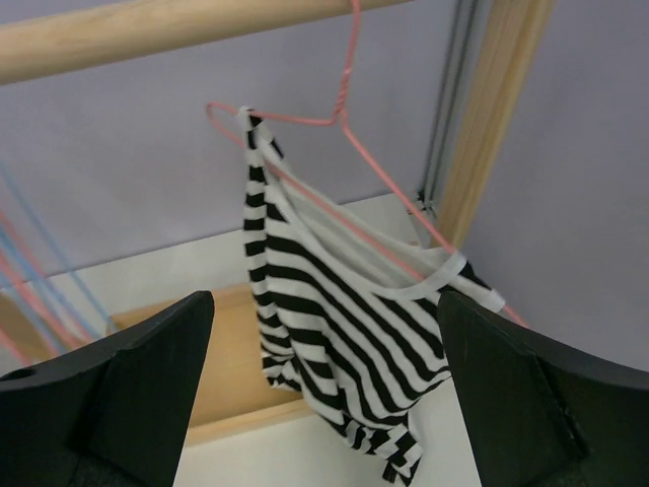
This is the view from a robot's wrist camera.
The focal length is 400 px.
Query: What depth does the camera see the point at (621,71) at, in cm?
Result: 36.7 cm
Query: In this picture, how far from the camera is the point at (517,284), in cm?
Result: 62.8 cm
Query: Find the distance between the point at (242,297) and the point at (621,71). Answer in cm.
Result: 61.5 cm
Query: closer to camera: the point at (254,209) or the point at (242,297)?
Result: the point at (254,209)
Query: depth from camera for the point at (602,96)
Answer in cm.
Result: 39.2 cm
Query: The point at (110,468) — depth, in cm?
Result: 8.0 cm
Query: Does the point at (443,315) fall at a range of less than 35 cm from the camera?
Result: yep
